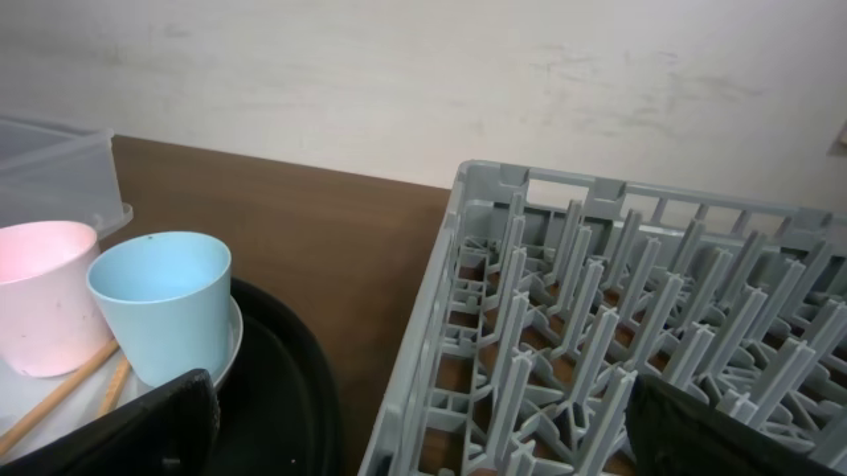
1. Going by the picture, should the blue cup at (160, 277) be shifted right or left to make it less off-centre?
Right.
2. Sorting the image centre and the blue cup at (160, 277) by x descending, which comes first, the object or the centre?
The centre.
